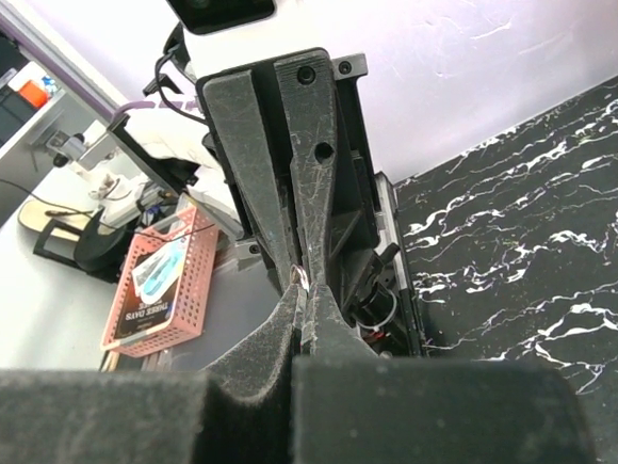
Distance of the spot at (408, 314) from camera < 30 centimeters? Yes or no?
No
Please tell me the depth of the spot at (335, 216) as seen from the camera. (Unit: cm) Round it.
22
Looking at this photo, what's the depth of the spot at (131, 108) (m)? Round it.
0.48
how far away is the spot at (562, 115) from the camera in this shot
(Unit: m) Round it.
0.69
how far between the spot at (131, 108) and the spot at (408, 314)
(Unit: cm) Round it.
42
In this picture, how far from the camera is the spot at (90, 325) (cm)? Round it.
249
